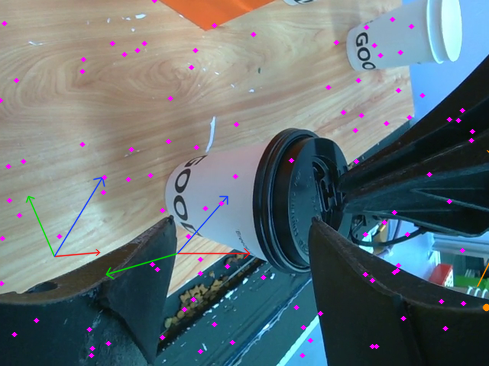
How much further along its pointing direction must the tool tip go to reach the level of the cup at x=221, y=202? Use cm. 3.9 cm
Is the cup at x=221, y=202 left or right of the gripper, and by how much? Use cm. left: 1.3 cm
